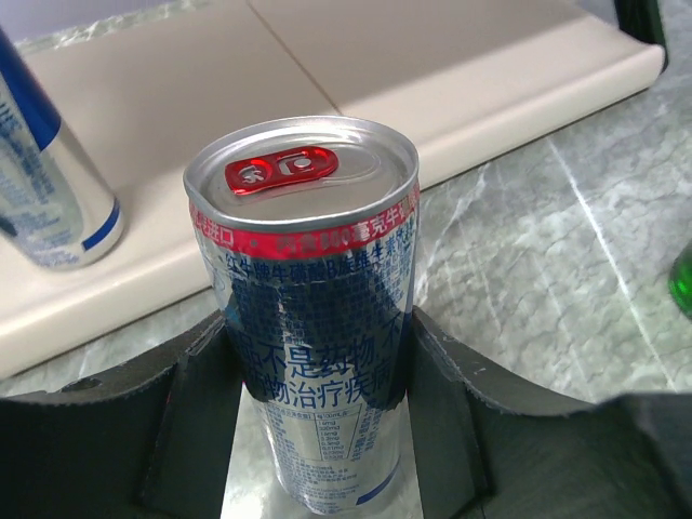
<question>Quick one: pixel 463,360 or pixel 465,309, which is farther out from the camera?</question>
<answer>pixel 465,309</answer>
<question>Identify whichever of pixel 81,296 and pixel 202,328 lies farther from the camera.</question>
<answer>Pixel 81,296 is the farther one.</answer>
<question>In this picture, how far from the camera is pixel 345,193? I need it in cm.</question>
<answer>Looks like 8.7 centimetres.</answer>
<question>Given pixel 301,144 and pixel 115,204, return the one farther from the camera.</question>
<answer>That's pixel 115,204.</answer>
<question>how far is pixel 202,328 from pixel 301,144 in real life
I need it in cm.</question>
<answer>About 5.5 centimetres apart.</answer>
